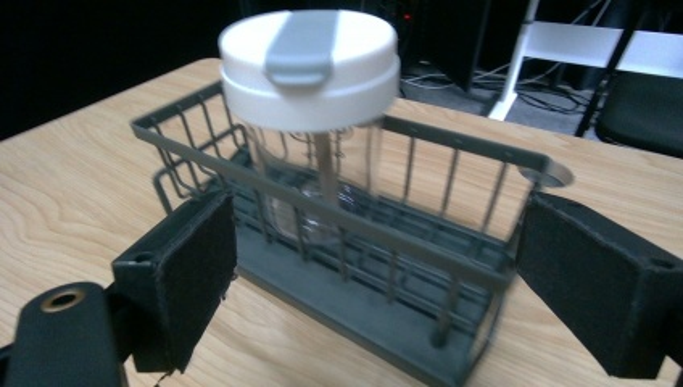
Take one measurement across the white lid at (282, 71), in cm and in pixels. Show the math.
Physical size ≈ 7.7 cm
Endpoints: (221, 71), (398, 71)
Apparent size = 398 − 221 = 177 px
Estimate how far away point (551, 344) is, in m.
0.21
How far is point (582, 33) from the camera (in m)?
1.45
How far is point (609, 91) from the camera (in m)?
0.83
